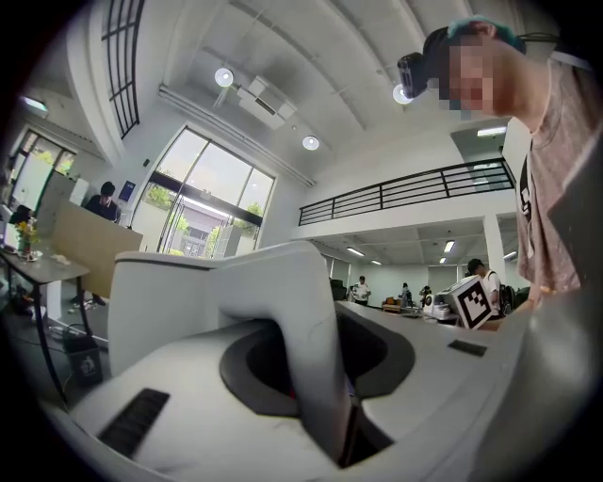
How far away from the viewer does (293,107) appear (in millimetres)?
2701

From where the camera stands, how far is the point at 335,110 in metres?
3.08

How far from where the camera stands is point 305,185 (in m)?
5.03

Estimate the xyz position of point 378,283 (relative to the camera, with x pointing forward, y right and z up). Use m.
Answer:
(5.778, 3.057, -2.100)

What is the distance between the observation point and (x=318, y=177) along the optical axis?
483.9 cm

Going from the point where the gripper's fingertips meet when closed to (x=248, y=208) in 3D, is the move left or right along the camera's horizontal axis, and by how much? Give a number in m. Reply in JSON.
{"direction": "left", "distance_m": 1.788}

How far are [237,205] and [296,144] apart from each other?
107.46 inches

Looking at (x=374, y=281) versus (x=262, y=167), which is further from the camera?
(x=374, y=281)

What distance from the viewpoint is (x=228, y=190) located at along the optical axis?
3465mm

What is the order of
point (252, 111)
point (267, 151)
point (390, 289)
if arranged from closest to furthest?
point (252, 111), point (267, 151), point (390, 289)

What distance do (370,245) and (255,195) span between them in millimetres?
3936

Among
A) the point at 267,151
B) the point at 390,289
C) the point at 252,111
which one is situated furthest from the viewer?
the point at 390,289

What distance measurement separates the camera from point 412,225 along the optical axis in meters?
2.35

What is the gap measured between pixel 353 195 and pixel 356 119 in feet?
7.38

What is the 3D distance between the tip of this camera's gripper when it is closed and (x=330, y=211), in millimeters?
4051

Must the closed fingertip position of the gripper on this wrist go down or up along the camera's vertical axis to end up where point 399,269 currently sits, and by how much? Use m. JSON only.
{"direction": "down", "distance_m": 1.364}

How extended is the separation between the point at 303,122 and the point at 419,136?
3.20m

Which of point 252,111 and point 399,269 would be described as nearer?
point 252,111

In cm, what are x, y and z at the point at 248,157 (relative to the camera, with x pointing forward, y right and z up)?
(367.0, -179.7, 233.2)

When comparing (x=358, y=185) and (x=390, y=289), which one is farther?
(x=390, y=289)

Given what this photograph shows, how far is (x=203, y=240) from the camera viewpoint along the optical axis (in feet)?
10.31

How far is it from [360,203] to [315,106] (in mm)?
2945

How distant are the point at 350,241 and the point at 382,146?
2986 millimetres

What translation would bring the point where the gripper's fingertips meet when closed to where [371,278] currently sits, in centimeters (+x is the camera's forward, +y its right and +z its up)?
(593.7, 283.6, -184.8)

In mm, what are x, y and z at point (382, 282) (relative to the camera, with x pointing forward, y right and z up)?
(5696, 3197, -2041)

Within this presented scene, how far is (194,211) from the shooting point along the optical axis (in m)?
2.96

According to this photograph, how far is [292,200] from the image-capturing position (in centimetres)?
471.4
